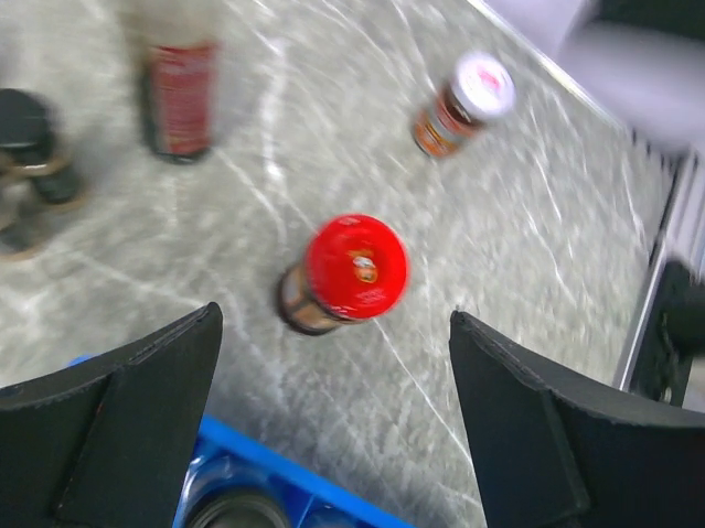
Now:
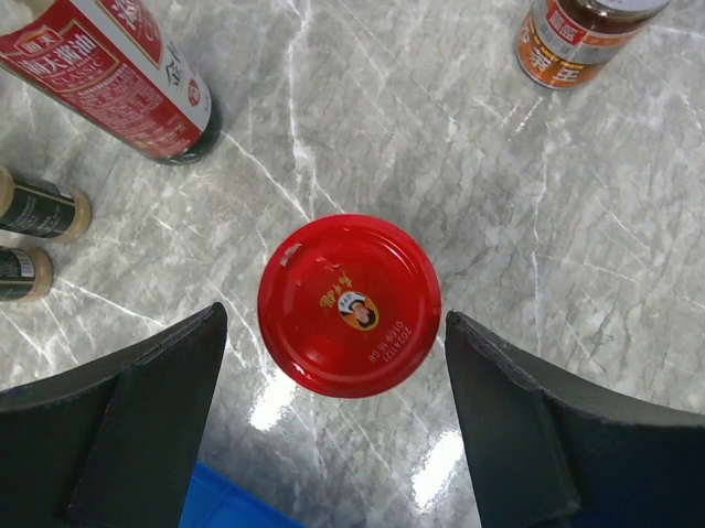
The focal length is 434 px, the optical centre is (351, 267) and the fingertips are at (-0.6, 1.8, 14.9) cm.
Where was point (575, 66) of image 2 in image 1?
[447, 144]
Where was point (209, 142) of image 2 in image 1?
[202, 152]
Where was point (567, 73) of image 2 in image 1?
[443, 147]
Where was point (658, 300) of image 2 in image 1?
[492, 289]
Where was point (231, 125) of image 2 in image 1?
[218, 142]
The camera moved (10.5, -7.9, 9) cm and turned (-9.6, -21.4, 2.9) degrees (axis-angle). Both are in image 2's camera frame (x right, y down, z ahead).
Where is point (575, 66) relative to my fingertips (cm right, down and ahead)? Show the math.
In image 1: (447, 144)
Lens distortion: small
Without the rotation = (447, 144) rotated by (9.6, 21.4, -2.9) degrees = (648, 18)
Disparity in x = 648 - 575 = 73 px
Pixels from centre = 648 - 351 = 297 px
Depth = (focal length × move right - pixels from centre × move ahead) / disparity = (434 × 10.5 - 297 × 9) / 73 = (4557 - 2673) / 73 = 1884 / 73 = 25.8 cm
Right of the camera ≈ 13.5 cm
Down from the camera ≈ -12.2 cm
Offset = (right, down, depth) - fingertips = (13.5, -12.2, 25.8) - (-0.6, 1.8, 14.9) = (14.1, -14.0, 10.9) cm
Between the fingers? no
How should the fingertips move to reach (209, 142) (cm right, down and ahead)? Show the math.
In image 1: (202, 152)
Lens distortion: small
Without the rotation = (202, 152) rotated by (9.6, 21.4, -2.9) degrees = (359, 82)
Disparity in x = 359 - 209 = 150 px
Pixels from centre = 359 - 351 = 8 px
Depth = (focal length × move right - pixels from centre × move ahead) / disparity = (434 × 10.5 - 8 × 9) / 150 = (4557 - 72) / 150 = 4485 / 150 = 29.9 cm
Right of the camera = (x - centre x) × depth / focal length = (209 - 351) × 29.9 / 434 = -9.8 cm
Down from the camera = (y - centre y) × depth / focal length = (142 - 267) × 29.9 / 434 = -8.6 cm
Offset = (right, down, depth) - fingertips = (-9.8, -8.6, 29.9) - (-0.6, 1.8, 14.9) = (-9.2, -10.4, 15.0) cm
Between the fingers? no
